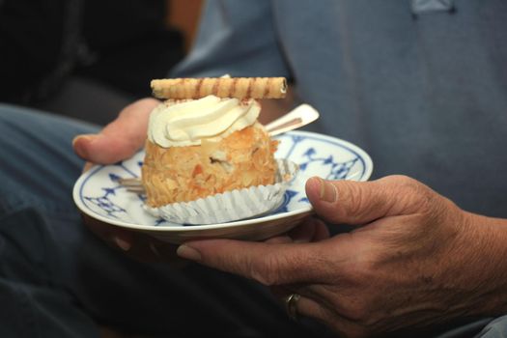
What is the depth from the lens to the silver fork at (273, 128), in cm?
70.7
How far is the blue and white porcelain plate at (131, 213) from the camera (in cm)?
67.1
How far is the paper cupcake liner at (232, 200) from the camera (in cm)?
63.1
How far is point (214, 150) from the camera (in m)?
0.637
